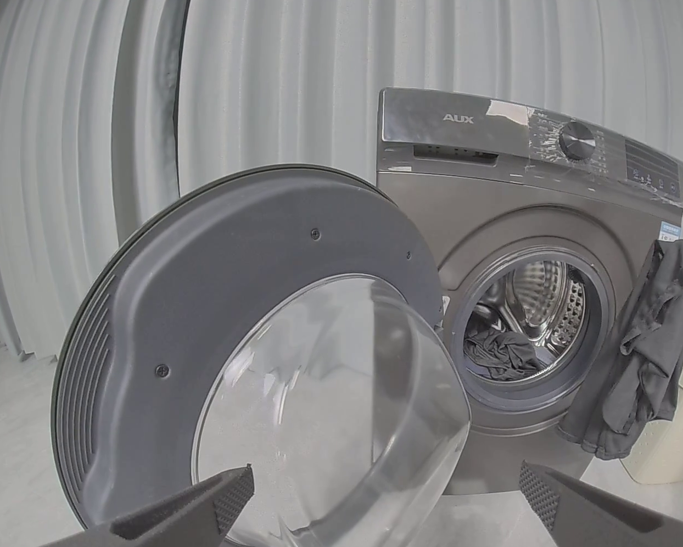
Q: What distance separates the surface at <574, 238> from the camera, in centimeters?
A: 38.4
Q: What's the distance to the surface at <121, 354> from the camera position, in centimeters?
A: 12.1
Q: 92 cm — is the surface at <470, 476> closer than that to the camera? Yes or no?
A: Yes
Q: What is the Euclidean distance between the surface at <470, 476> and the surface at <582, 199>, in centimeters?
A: 63.6
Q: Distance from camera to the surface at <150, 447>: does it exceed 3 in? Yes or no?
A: Yes
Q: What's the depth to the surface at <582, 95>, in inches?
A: 29.6
